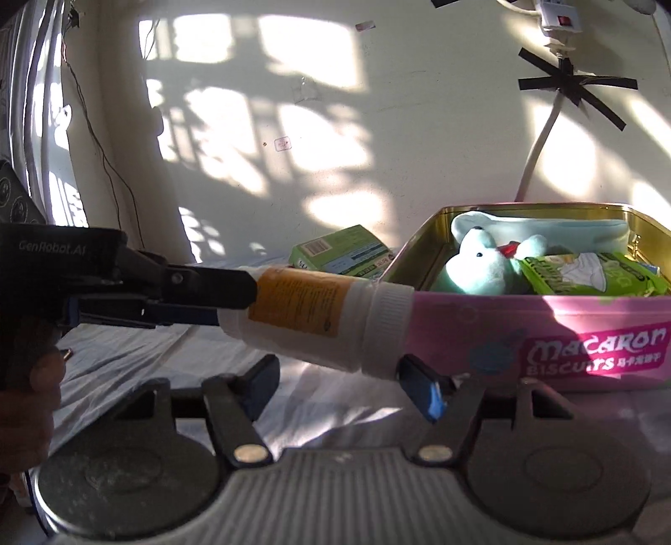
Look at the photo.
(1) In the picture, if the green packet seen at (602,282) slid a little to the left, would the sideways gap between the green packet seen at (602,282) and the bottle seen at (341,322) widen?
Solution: no
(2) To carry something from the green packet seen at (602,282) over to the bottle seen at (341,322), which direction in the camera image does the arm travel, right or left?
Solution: left
